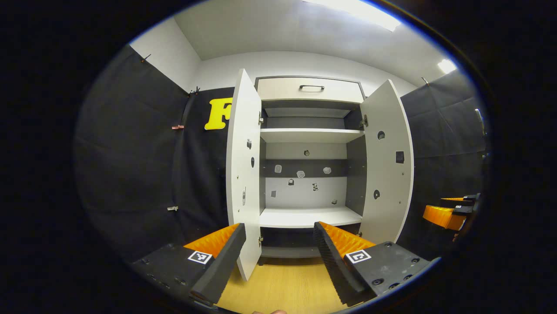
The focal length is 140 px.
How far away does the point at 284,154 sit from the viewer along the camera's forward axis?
0.842 metres

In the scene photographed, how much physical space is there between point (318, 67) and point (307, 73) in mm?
151

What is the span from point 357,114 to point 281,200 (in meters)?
0.703

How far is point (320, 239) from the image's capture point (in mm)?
114

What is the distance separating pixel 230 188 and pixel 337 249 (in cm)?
27.9

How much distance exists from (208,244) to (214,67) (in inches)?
68.14

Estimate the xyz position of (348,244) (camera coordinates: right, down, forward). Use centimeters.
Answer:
(5.9, 8.0, 8.4)

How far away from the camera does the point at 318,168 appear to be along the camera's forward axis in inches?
31.66

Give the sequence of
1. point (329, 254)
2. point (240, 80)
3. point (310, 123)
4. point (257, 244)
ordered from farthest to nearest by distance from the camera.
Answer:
point (310, 123) > point (257, 244) > point (240, 80) > point (329, 254)

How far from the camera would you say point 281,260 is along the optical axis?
58.7 centimetres

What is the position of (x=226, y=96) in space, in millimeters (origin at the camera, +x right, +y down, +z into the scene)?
(-407, -575, 965)

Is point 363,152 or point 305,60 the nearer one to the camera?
point 363,152

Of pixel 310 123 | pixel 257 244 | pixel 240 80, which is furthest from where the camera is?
pixel 310 123

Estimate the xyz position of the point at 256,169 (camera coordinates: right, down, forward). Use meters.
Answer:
(-0.080, 0.045, 0.533)

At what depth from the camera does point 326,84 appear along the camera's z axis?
0.536 m

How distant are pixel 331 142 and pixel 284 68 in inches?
34.84

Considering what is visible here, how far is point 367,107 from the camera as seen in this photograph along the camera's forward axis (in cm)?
45.5

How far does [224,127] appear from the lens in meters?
0.935

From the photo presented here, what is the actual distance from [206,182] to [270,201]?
49.2cm

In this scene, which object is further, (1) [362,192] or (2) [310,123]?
(2) [310,123]

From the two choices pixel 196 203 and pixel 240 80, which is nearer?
pixel 240 80

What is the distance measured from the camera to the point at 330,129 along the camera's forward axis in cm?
55.0

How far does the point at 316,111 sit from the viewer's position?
0.702m
